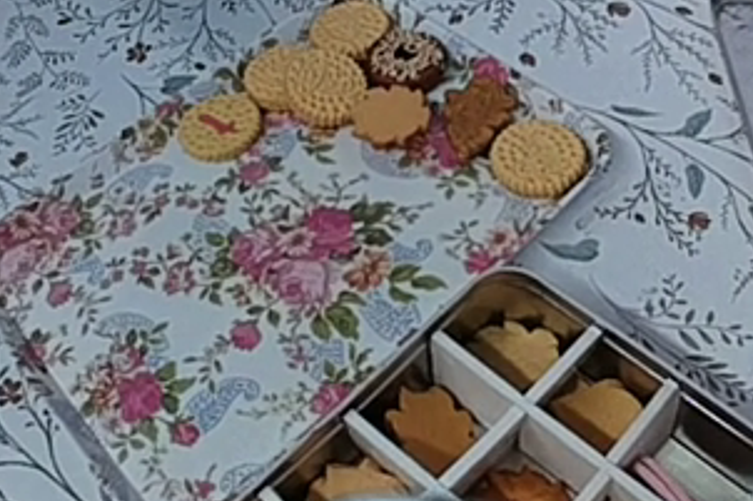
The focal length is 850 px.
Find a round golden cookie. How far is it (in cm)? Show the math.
Position in the image: (325, 81)
Edges: (287, 89), (365, 89)
Apparent size = 365 - 287 = 78 px
Actual size ≈ 4.2 cm
Distance from the camera = focal length × actual size / apparent size = 850 × 4.2 / 78 = 45.8 cm
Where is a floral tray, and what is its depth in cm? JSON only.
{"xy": [205, 305], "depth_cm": 39.3}
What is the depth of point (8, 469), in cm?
34.5
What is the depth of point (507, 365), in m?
0.345
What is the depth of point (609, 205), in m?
0.421
